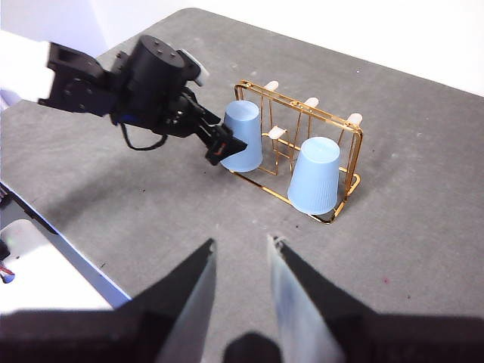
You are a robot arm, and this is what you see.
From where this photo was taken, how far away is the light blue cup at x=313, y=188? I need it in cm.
50.5 cm
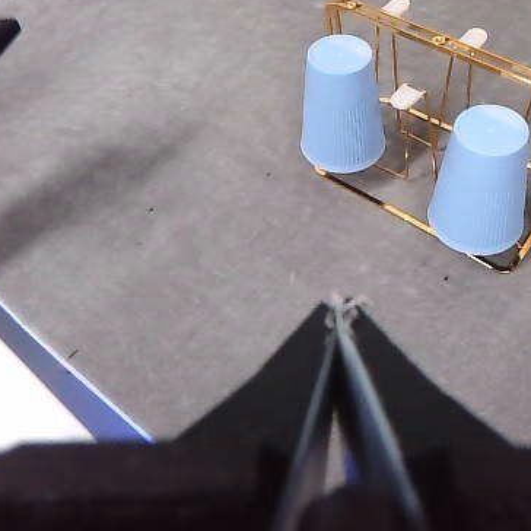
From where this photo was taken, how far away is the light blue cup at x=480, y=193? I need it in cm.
49.5 cm
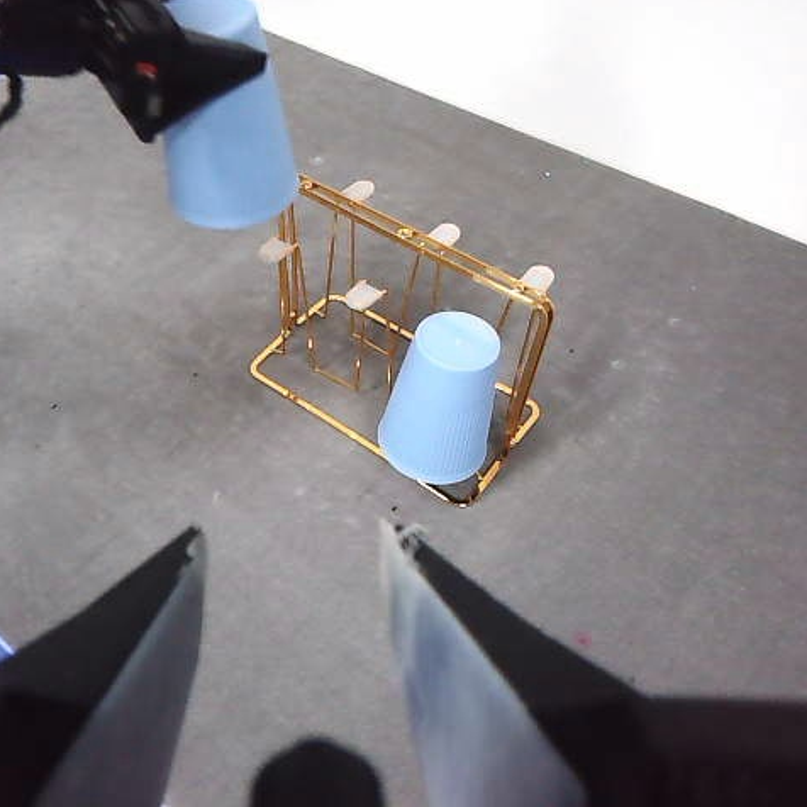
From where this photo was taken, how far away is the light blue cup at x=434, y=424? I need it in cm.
50.8 cm
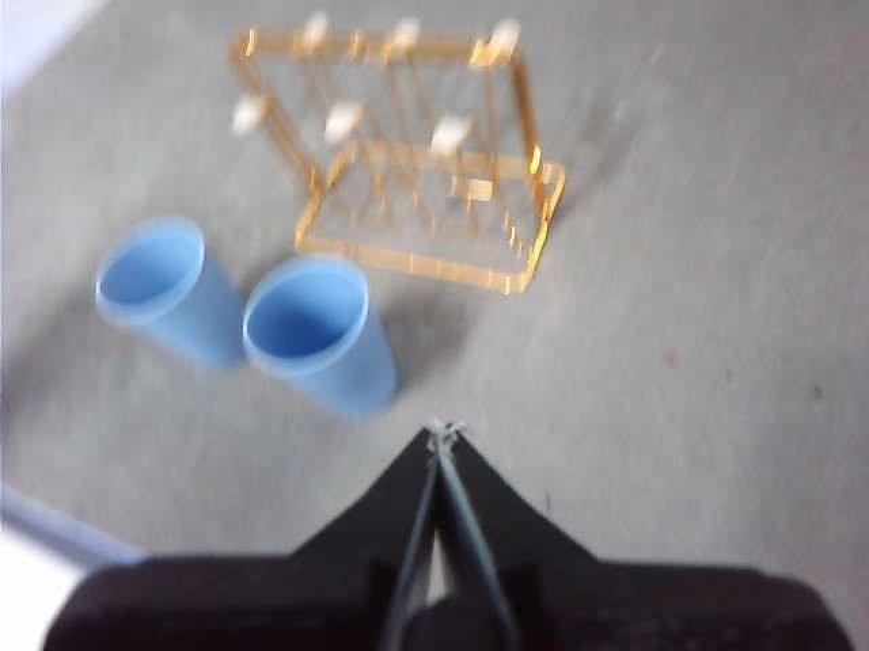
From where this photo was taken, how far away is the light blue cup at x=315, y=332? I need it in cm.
45.1 cm
